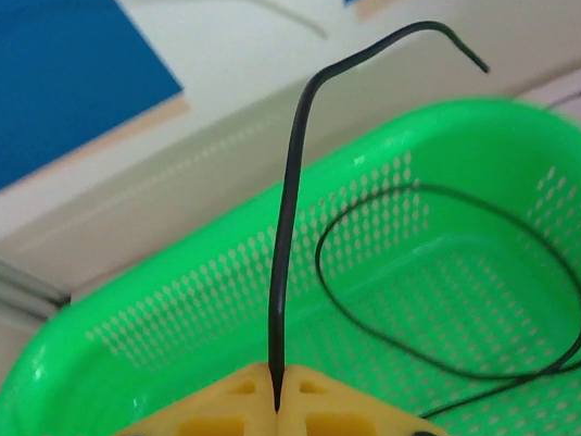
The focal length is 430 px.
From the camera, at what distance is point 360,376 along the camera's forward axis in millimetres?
276

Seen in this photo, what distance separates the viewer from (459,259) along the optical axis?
0.292 meters

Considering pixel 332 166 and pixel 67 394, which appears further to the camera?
pixel 67 394

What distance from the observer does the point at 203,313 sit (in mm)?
296

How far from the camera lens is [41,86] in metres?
0.279

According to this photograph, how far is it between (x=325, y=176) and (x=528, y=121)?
10.9cm

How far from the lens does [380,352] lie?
27.9 centimetres

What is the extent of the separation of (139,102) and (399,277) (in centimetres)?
22.2

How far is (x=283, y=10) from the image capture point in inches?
10.92

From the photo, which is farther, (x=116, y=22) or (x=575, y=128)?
(x=116, y=22)

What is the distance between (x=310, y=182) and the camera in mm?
257

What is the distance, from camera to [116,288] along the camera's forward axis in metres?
0.273

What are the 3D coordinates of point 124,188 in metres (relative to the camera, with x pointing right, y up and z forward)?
(-0.144, 0.025, 0.365)

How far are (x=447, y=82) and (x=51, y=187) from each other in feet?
1.101

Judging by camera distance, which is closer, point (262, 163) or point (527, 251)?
point (527, 251)

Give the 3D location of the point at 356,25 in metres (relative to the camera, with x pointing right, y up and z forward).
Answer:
(0.045, 0.131, 0.296)

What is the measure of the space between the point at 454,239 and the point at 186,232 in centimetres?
25.2

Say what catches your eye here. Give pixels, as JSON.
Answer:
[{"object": "black cable", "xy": [292, 188]}]
